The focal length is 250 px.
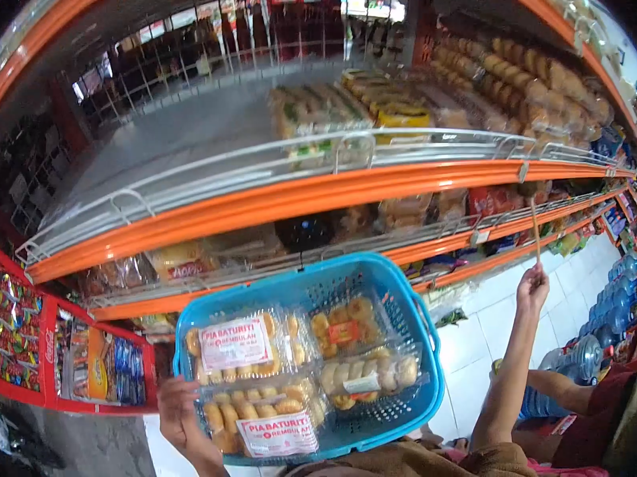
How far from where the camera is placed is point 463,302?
0.826 meters

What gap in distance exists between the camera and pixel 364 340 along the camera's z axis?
0.401 meters

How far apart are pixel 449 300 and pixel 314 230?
687 millimetres

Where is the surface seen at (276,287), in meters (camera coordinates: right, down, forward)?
(-0.069, 0.080, 0.389)

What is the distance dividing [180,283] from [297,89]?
1.128 feet

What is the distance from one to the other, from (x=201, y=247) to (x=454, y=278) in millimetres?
801

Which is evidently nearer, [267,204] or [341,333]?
[267,204]

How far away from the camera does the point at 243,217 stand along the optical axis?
24.4 centimetres

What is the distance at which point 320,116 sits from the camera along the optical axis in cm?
21.5

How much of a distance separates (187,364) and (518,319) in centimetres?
56.8

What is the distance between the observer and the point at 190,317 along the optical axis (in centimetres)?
35.2

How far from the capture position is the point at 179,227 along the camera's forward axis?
0.229m

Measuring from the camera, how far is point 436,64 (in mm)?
420

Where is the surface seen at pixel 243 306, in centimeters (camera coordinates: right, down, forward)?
(-13.0, 11.8, 39.8)

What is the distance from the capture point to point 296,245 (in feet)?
1.232

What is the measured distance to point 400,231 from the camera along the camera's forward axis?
0.398 meters

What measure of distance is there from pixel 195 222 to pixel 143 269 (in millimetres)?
227

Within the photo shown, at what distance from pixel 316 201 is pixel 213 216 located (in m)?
0.108

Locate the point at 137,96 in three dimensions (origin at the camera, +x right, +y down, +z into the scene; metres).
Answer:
(-0.476, -0.383, 0.430)
